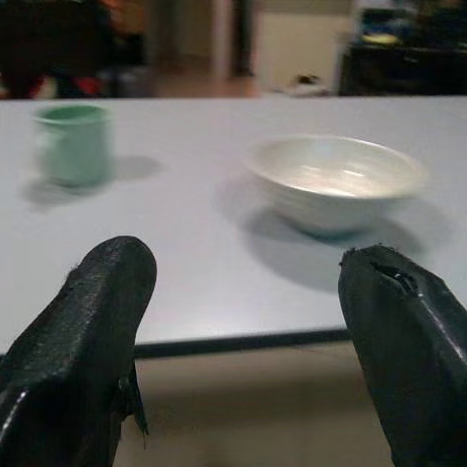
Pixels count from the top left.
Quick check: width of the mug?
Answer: Around 7.4 cm, I'd say.
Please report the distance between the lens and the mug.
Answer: The camera is 44.1 cm from the mug.
